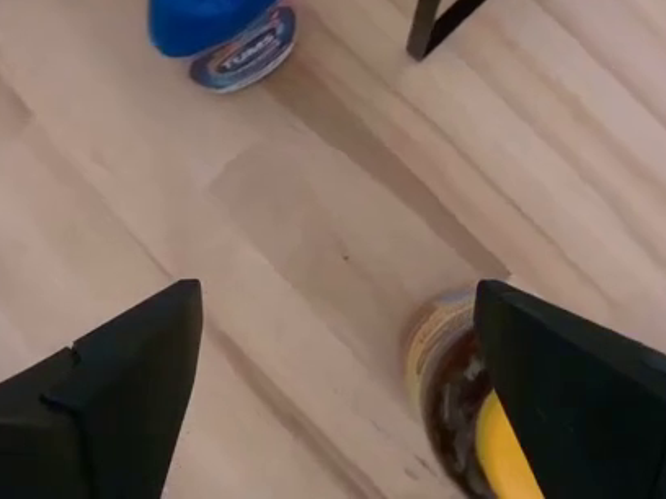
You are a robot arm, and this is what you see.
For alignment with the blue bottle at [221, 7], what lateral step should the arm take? 4.2 cm left.
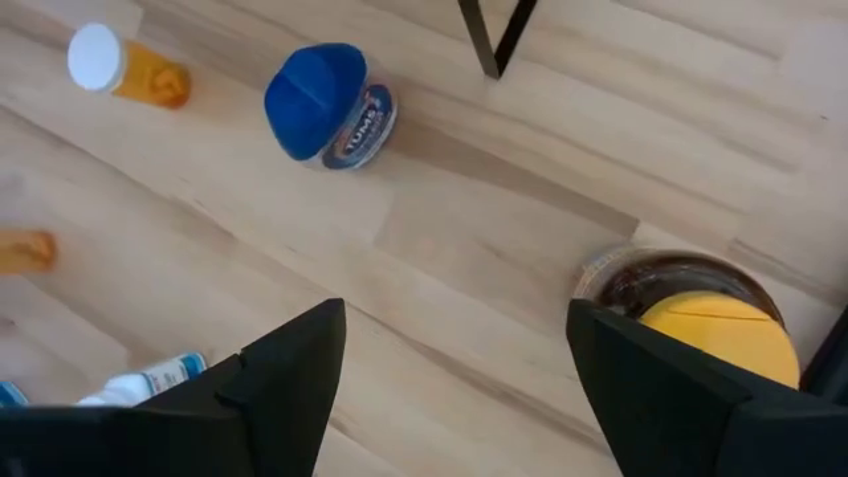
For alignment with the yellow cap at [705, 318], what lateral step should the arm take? 8.4 cm right.
